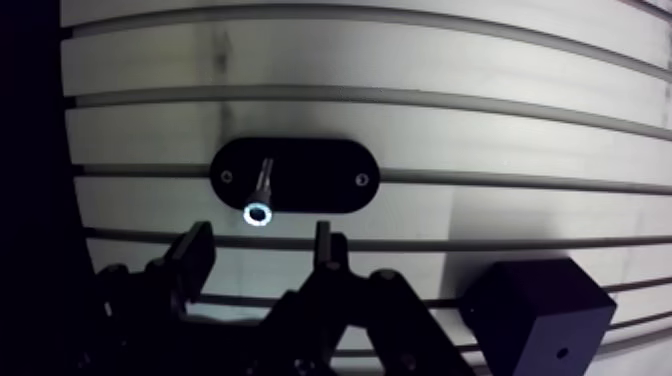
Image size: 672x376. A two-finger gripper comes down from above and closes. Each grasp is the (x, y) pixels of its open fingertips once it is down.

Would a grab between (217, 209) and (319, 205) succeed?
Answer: Yes

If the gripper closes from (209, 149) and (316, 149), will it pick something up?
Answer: No

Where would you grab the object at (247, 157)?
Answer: [[252, 134], [269, 238]]

